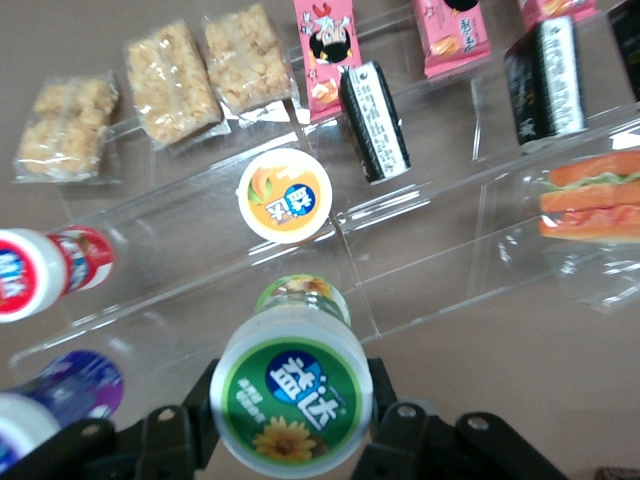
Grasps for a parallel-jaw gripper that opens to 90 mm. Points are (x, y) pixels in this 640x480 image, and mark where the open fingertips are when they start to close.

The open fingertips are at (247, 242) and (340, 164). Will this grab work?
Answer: Yes

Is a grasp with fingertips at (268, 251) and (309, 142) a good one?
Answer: Yes

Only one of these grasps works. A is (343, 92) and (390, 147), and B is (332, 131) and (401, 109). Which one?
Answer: B

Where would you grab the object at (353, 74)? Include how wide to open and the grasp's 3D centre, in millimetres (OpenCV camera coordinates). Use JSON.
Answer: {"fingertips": [[336, 141], [404, 118]], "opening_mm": 52, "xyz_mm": [33, -79, 276]}

